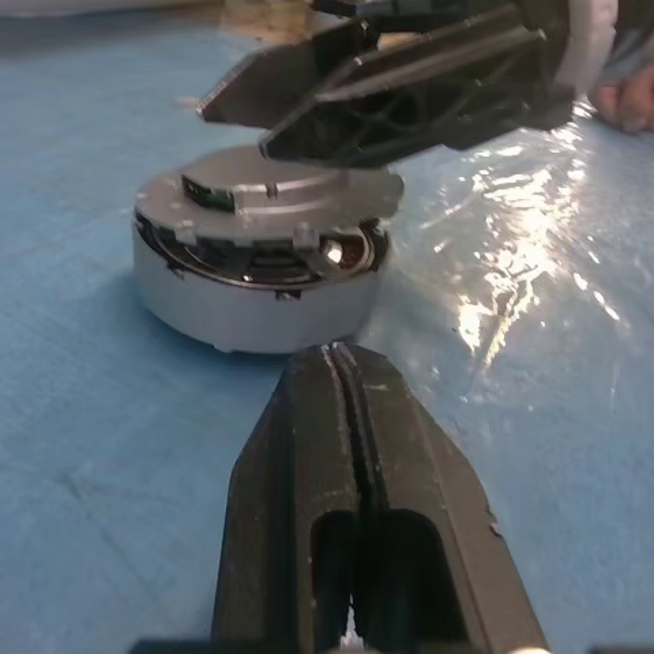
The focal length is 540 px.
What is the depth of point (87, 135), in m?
0.319
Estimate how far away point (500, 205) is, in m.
0.309
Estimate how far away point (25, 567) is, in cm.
11.5
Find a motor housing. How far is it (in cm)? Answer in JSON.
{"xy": [251, 292], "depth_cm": 15.7}
